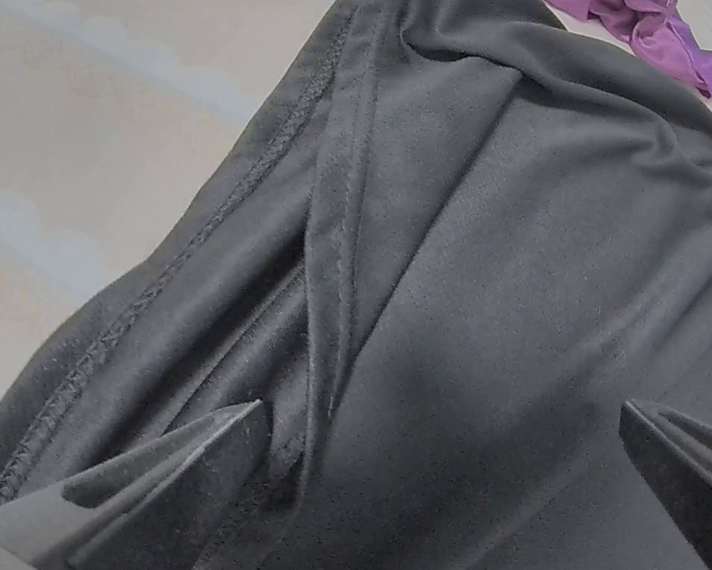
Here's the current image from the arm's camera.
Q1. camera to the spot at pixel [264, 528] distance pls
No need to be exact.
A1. Roughly 4 in

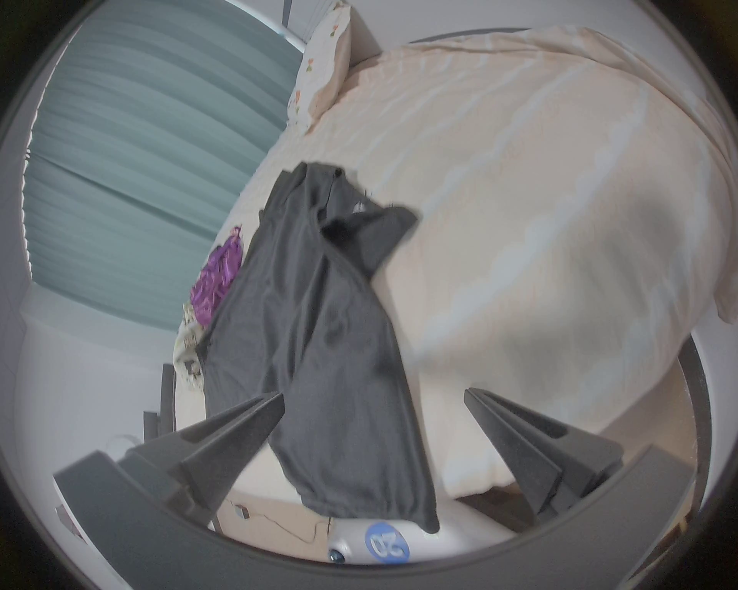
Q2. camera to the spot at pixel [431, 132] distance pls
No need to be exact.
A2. Roughly 7 in

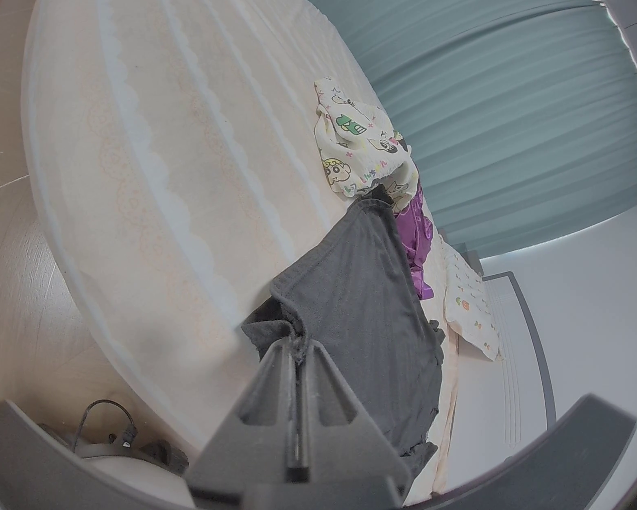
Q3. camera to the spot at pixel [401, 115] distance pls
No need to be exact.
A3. Roughly 54 in

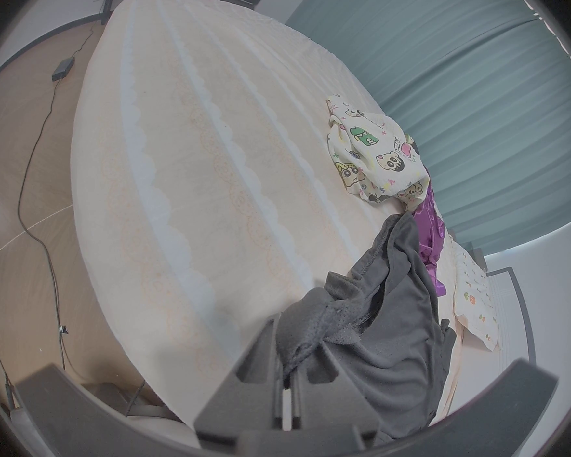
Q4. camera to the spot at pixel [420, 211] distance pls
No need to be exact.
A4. Roughly 11 in

